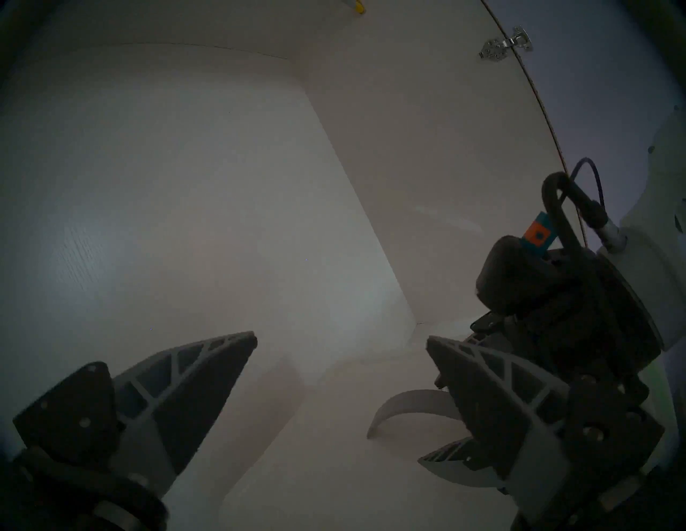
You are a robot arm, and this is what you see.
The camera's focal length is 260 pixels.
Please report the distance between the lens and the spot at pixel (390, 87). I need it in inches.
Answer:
24.3 inches.
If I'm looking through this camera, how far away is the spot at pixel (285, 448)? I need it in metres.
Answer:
0.293 metres.
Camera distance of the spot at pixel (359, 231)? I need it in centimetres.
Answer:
76.7 centimetres.
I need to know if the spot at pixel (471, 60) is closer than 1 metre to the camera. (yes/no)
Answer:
Yes.
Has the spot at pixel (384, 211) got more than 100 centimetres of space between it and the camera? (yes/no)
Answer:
No.
